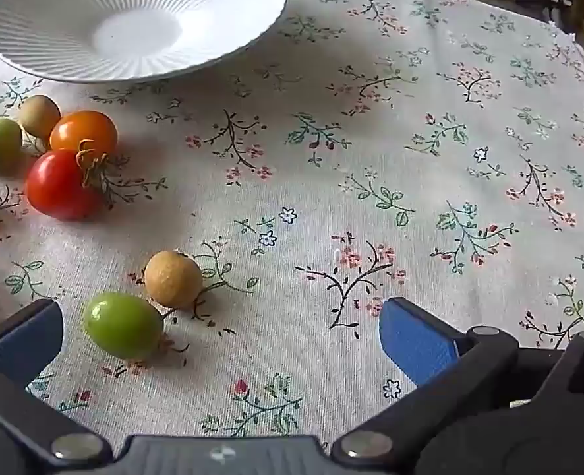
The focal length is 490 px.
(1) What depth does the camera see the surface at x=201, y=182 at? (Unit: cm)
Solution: 25.6
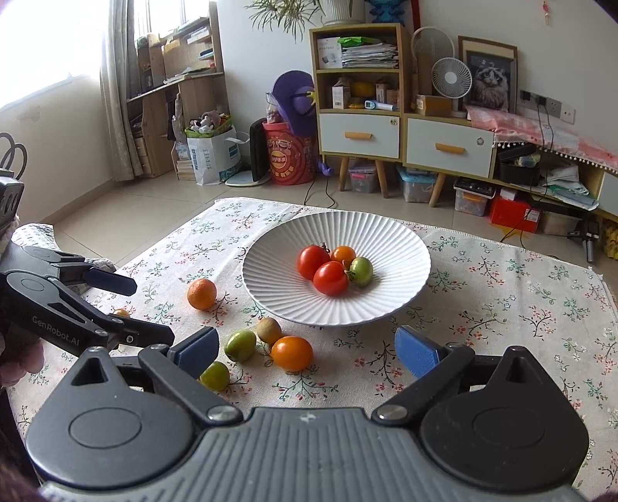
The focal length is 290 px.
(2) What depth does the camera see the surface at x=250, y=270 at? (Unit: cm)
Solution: 31.2
